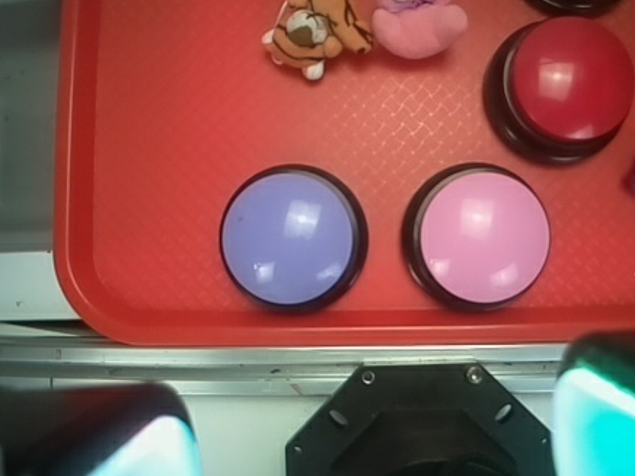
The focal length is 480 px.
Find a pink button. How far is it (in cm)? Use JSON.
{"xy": [478, 238], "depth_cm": 25.6}
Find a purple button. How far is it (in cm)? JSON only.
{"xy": [293, 238], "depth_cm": 25.1}
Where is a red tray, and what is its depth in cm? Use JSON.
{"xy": [99, 130], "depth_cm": 28.6}
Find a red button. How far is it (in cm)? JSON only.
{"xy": [567, 85], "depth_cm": 25.7}
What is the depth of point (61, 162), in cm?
27.0
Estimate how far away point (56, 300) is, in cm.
28.2
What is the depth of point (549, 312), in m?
0.282
